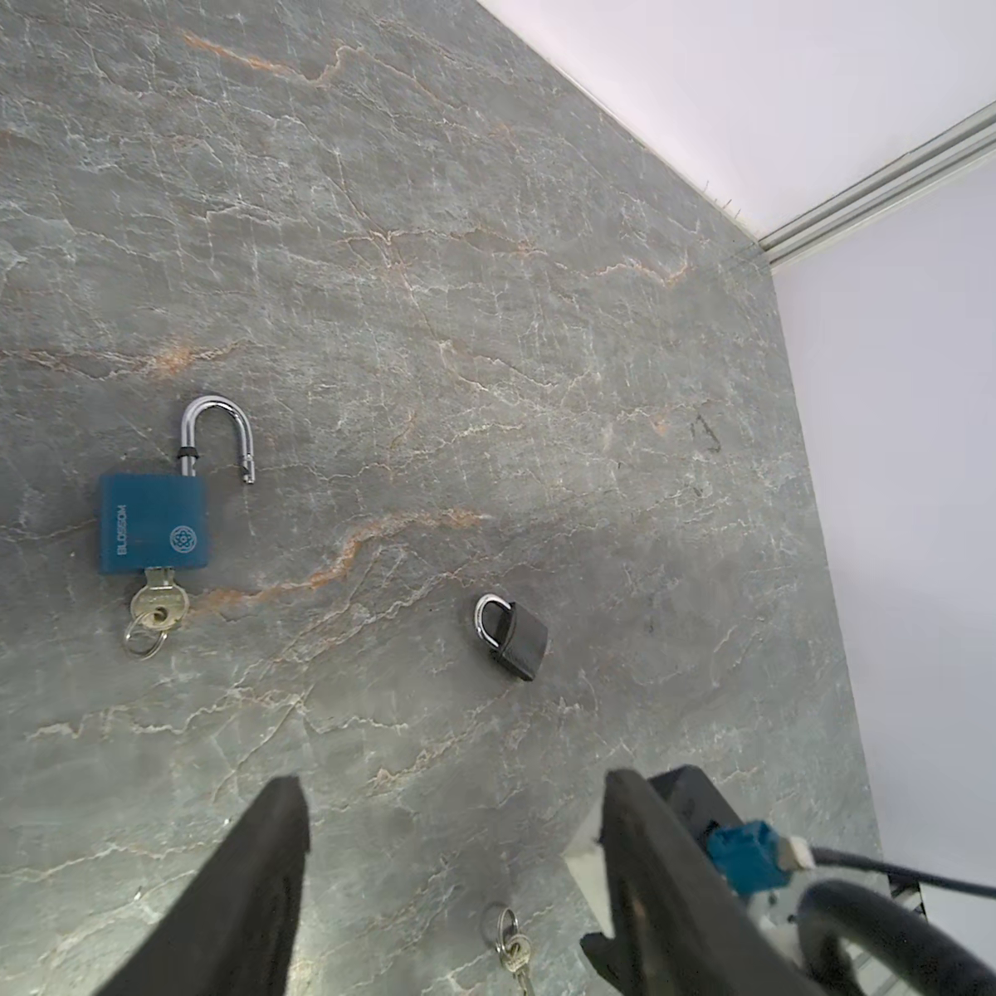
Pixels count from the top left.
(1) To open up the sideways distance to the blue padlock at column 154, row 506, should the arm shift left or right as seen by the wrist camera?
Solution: Right
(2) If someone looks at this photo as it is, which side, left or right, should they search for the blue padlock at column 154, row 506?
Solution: Left
